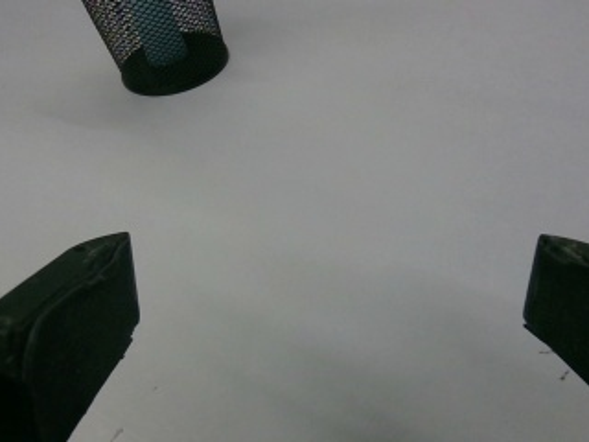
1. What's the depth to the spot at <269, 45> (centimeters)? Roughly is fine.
31 centimeters from the camera.
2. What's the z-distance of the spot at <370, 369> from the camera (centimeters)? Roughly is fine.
Maybe 15 centimeters.
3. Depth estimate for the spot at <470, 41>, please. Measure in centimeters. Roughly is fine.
28 centimeters or so.
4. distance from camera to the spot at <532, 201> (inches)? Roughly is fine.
Somewhere near 7 inches.
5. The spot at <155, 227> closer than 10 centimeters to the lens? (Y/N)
N
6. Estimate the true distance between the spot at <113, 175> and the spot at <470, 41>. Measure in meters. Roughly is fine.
Straight line: 0.26 meters.
